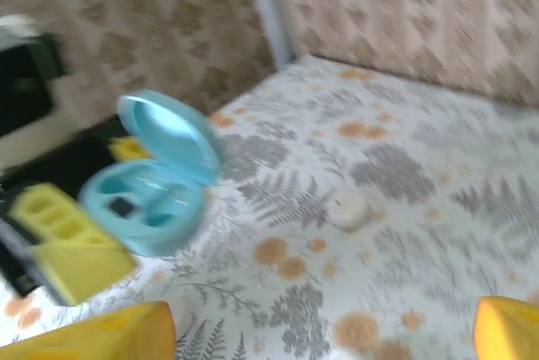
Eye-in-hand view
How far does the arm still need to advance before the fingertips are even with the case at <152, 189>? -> Approx. 9.2 cm.
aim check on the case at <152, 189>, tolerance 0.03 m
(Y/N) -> N
